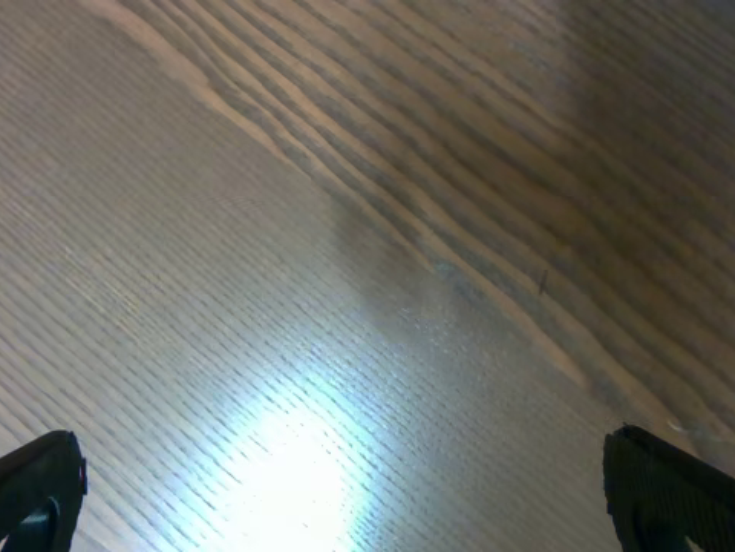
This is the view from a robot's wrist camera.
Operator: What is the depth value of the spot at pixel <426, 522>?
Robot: About 0.208 m
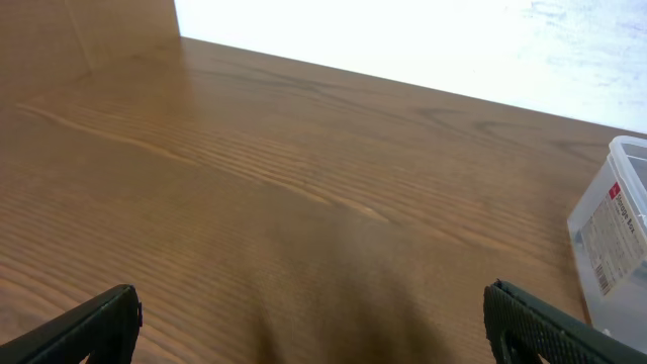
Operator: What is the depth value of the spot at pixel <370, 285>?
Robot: About 0.269 m
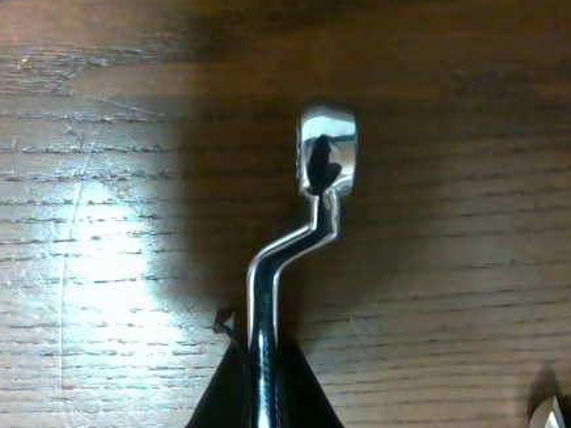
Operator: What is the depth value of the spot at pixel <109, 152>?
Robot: About 0.075 m
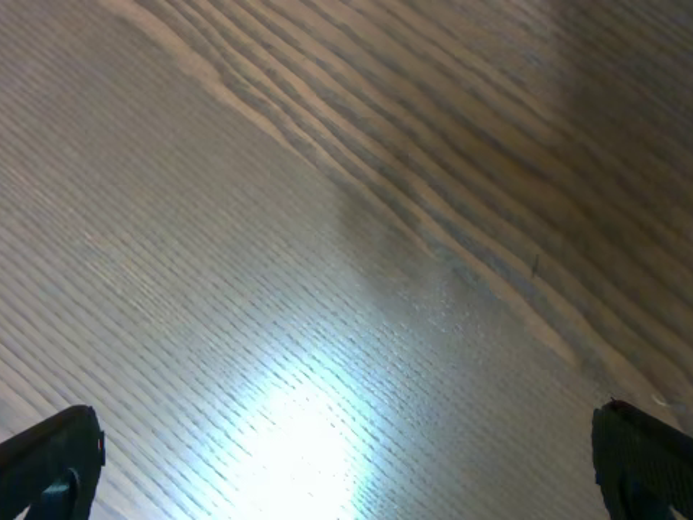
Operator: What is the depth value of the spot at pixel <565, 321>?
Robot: About 0.196 m
